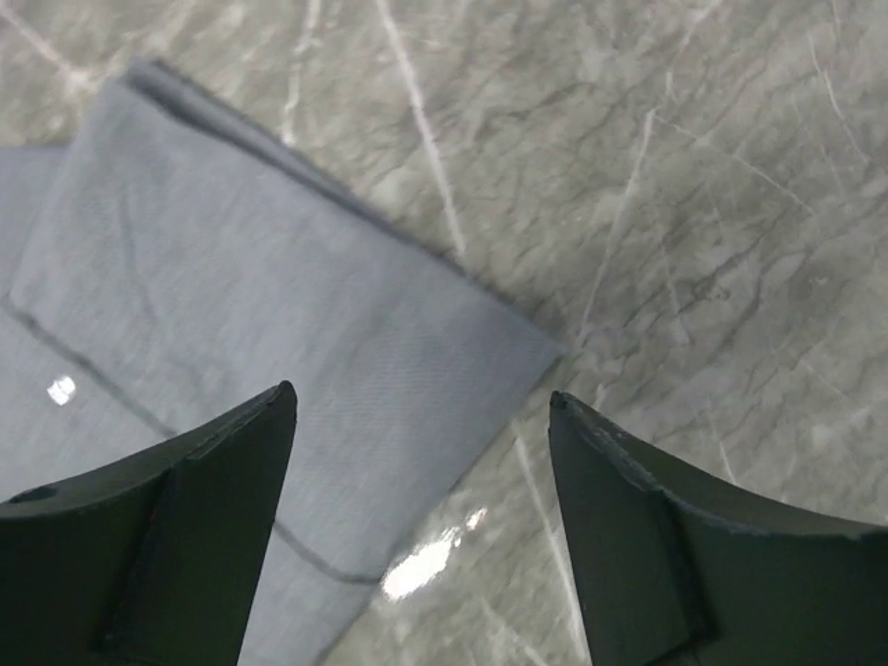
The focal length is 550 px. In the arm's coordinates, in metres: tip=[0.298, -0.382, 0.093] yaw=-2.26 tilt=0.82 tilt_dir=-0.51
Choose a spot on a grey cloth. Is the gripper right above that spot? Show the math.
Grey cloth: pixel (199, 264)
Where the gripper would land: (466, 364)
Error right in the image ≈ -0.112 m
Error up in the image ≈ 0.041 m
Image right, in the arm's axes = (cos(yaw), sin(yaw)) = (cos(-2.26), sin(-2.26)) = (-0.636, -0.772)
Image up, in the arm's axes = (-sin(yaw), cos(yaw)) = (0.772, -0.636)
Move = error right * image right + error up * image up = -0.112 * (-0.636, -0.772) + 0.041 * (0.772, -0.636) = (0.103, 0.060) m
Goal = tip + move = (0.298, -0.382) + (0.103, 0.060) = (0.401, -0.322) m
Length of the move = sqrt(0.103^2 + 0.060^2) = 0.119 m
Lined up (within 0.02 m)? 0.119 >= 0.02, so no
